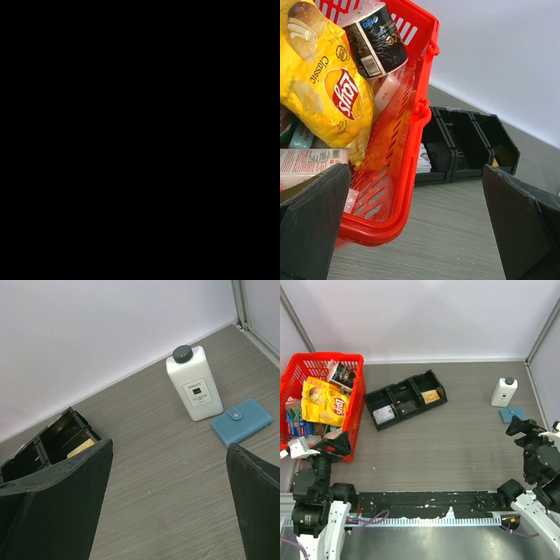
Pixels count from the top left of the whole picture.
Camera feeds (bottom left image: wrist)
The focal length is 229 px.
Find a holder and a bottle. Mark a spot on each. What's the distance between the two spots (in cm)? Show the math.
Holder: at (241, 421), depth ~ 45.8 cm
Bottle: at (194, 383), depth ~ 43.2 cm
Offset across the image ~ 12.2 cm
Depth offset = 45.8 - 43.2 = 2.6 cm
Straight-line distance = sqrt(offset across the image**2 + depth offset**2) = sqrt(12.2**2 + 2.6**2) = 12.5 cm
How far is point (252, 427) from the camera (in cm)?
44.3
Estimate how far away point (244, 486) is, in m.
0.114
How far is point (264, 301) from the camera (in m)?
0.542
